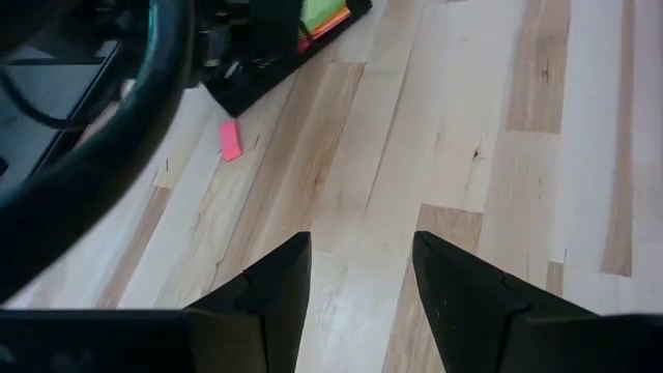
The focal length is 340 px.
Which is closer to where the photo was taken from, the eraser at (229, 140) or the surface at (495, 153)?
The surface at (495, 153) is closer.
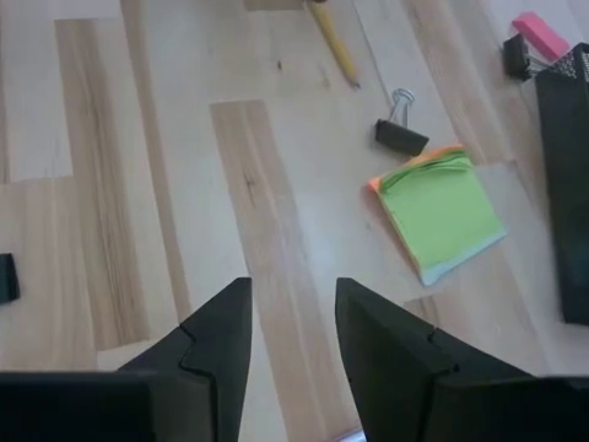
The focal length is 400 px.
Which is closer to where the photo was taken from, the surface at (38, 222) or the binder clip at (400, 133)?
The surface at (38, 222) is closer.
